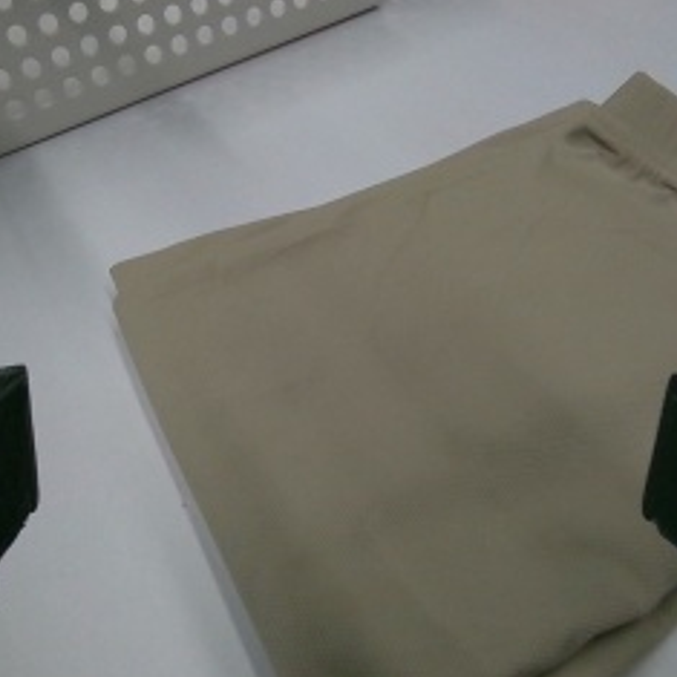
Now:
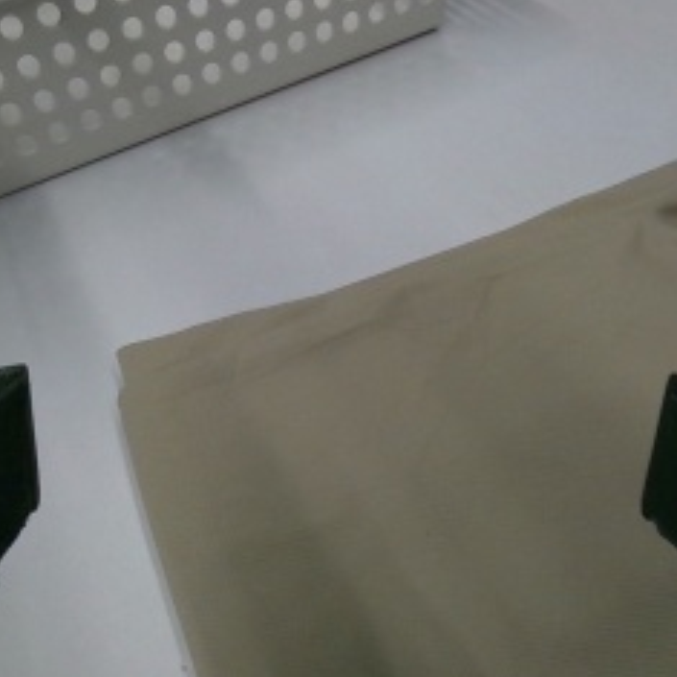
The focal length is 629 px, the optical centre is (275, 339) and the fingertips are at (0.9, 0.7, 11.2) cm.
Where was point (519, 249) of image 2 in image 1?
[452, 171]
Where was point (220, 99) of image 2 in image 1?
[188, 69]
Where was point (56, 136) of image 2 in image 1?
[41, 102]
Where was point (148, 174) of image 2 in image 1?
[126, 135]
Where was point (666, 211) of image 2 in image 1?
[572, 134]
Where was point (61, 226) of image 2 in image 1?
[50, 180]
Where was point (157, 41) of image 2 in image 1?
[130, 14]
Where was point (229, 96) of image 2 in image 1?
[195, 66]
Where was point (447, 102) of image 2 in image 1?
[389, 65]
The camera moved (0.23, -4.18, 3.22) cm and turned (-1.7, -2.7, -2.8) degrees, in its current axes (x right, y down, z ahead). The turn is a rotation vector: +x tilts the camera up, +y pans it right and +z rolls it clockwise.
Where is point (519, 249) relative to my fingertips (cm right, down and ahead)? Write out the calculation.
In image 1: (452, 171)
Lens distortion: small
Without the rotation = (452, 171) rotated by (1.7, 2.7, 2.8) degrees = (495, 158)
Parallax in y = 158 - 249 = -91 px
Pixels from centre = 158 - 339 = -181 px
Depth = (focal length * move down - pixels from centre * move ahead) / parallax = (629 * (-4.18) - (-181) * 3.22) / (-91) = (-2629.22 - (-582.82)) / (-91) = -2046.4 / (-91) = 22.5 cm
Right of the camera = (x - centre x) * depth / focal length = (519 - 275) * 22.5 / 629 = 8.7 cm
Down from the camera = (y - centre y) * depth / focal length = (249 - 339) * 22.5 / 629 = -3.2 cm
From the fingertips = (right, down, depth) - fingertips = (8.7, -3.2, 22.5) - (0.9, 0.7, 11.2) = (7.8, -3.9, 11.3) cm
Would the fingertips close on that exact spot? no
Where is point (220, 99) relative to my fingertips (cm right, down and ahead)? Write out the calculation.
In image 1: (188, 69)
Lens distortion: small
Without the rotation = (188, 69) rotated by (1.7, 2.7, 2.8) degrees = (231, 45)
Parallax in y = 45 - 99 = -54 px
Pixels from centre = 45 - 339 = -294 px
Depth = (focal length * move down - pixels from centre * move ahead) / parallax = (629 * (-4.18) - (-294) * 3.22) / (-54) = (-2629.22 - (-946.68)) / (-54) = -1682.54 / (-54) = 31.2 cm
Right of the camera = (x - centre x) * depth / focal length = (220 - 275) * 31.2 / 629 = -2.7 cm
Down from the camera = (y - centre y) * depth / focal length = (99 - 339) * 31.2 / 629 = -11.9 cm
From the fingertips = (right, down, depth) - fingertips = (-2.7, -11.9, 31.2) - (0.9, 0.7, 11.2) = (-3.6, -12.6, 20.0) cm
Would the fingertips close on that exact spot? no
